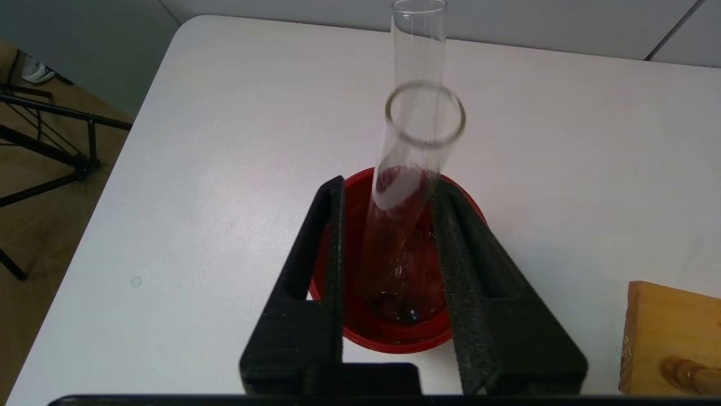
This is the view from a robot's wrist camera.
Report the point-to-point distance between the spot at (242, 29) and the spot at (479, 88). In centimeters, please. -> 21.8
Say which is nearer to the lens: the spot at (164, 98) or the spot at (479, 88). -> spot at (479, 88)
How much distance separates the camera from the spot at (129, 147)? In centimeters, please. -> 31.4
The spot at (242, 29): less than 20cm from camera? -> no
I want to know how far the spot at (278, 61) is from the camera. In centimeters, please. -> 31.4
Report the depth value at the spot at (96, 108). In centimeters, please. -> 136.2
